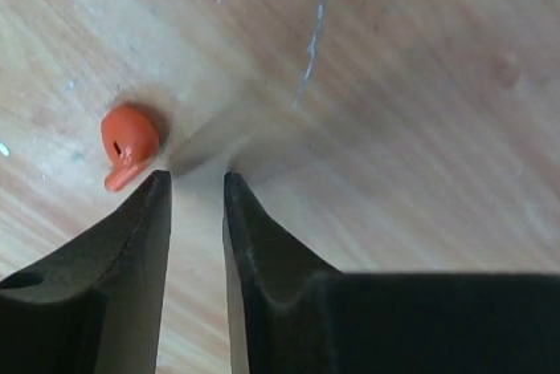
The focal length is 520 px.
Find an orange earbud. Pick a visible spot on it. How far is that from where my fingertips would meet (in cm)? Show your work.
Where the fingertips would meet: at (196, 186), depth ≈ 14.9 cm
Orange earbud: at (130, 134), depth ≈ 13.9 cm
Forward = object depth - fingertip depth = 13.9 - 14.9 = -1.0 cm
Right of the fingertips ≈ -1.7 cm
Down from the fingertips ≈ -1.5 cm
Distance = √(forward² + right² + down²) = √((-1.0)² + (-1.7)² + (-1.5)²) = 2.5 cm
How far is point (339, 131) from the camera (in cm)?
13.2
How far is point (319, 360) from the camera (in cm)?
3.8
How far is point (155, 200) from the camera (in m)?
0.13
